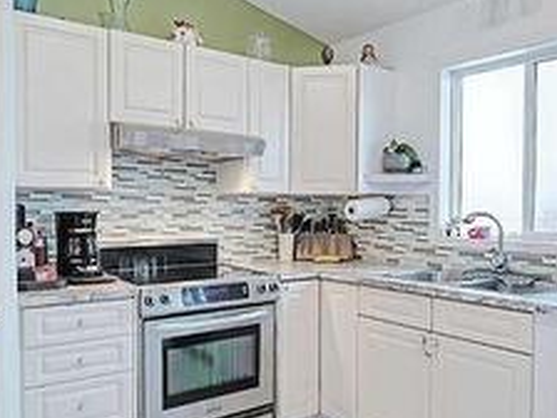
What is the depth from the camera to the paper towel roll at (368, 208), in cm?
332.6
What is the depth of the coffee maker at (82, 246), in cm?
255.5
